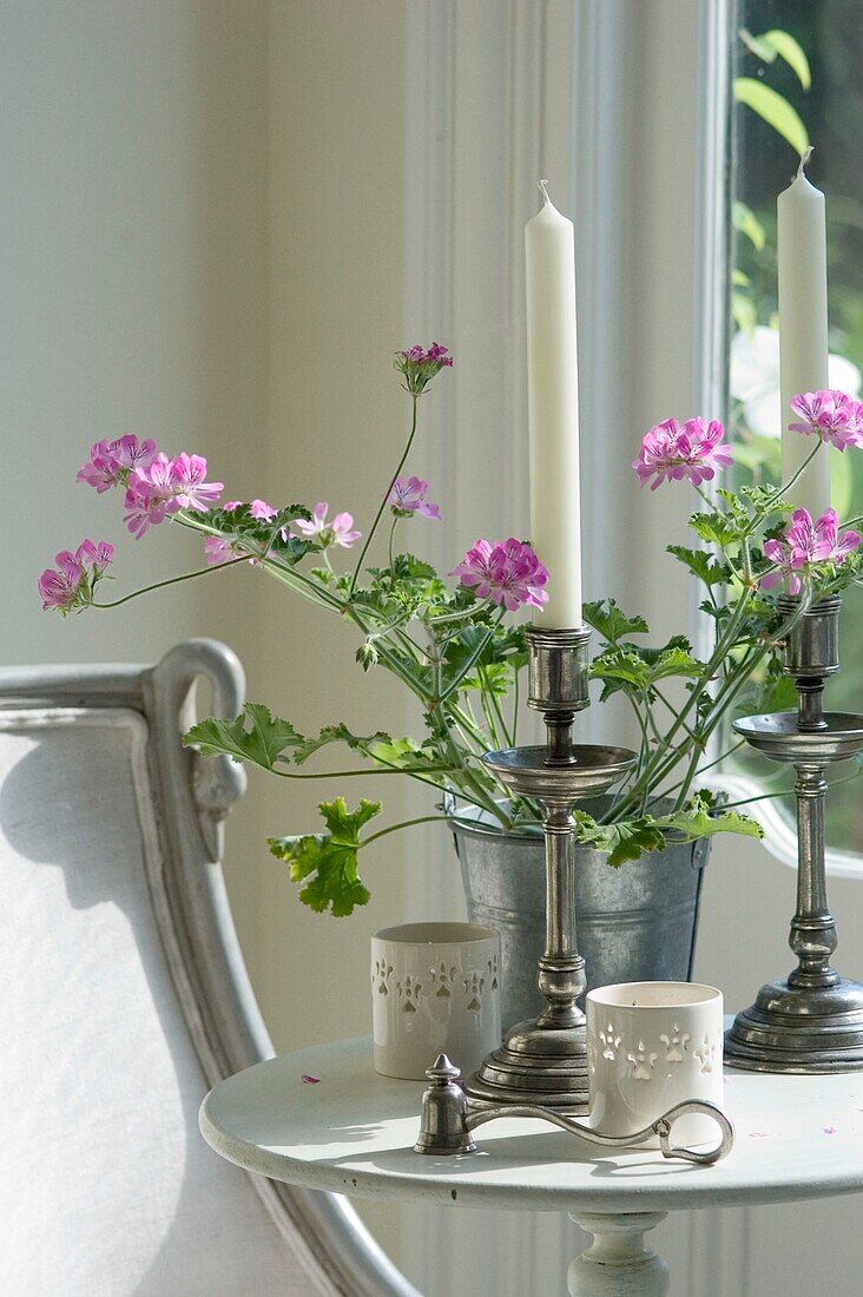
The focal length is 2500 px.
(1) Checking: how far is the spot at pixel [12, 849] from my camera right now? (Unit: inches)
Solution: Roughly 60.4 inches.
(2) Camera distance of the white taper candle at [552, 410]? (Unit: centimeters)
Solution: Roughly 125.1 centimeters.
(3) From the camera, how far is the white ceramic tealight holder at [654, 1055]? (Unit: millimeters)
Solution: Roughly 1185 millimeters.
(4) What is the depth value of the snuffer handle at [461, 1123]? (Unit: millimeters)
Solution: Roughly 1193 millimeters.
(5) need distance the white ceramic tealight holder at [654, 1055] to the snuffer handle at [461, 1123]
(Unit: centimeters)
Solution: Roughly 9.8 centimeters.
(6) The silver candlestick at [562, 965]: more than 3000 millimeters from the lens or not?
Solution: No.
